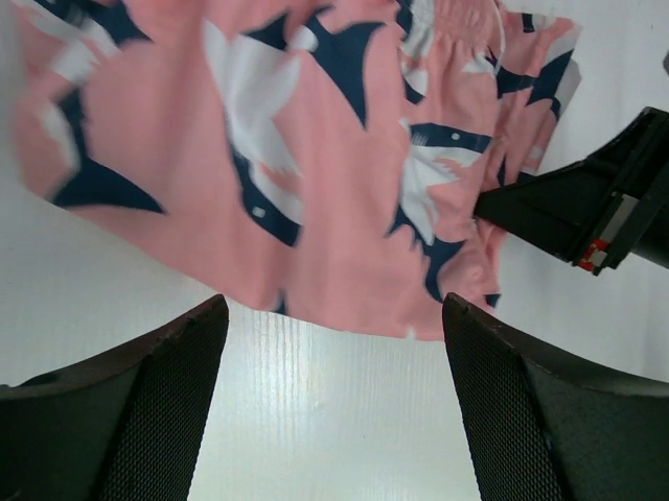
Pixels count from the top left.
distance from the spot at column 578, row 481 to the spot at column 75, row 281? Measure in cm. about 19.6cm
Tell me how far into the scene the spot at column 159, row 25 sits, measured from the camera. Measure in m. about 0.178m
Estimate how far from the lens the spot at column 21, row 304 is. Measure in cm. about 17.2cm
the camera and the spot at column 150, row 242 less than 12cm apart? nope
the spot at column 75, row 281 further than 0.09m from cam yep
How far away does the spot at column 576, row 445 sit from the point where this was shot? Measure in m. about 0.066m
